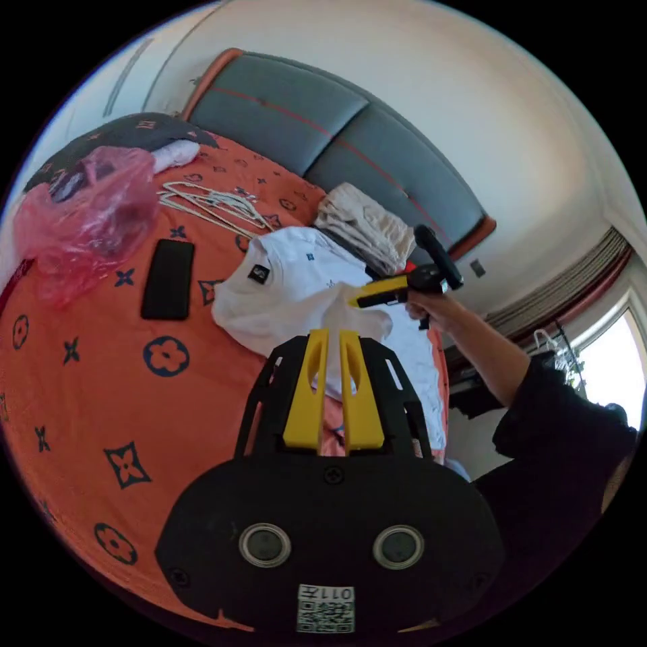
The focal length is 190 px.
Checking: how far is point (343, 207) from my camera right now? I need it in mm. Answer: 612 millimetres.
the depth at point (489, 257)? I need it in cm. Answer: 127.6 centimetres.
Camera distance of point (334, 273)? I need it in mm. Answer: 596 millimetres.
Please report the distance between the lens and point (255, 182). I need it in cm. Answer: 64.3 centimetres.
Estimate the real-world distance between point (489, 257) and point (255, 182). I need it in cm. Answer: 191.1 centimetres.
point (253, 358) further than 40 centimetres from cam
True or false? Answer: False.
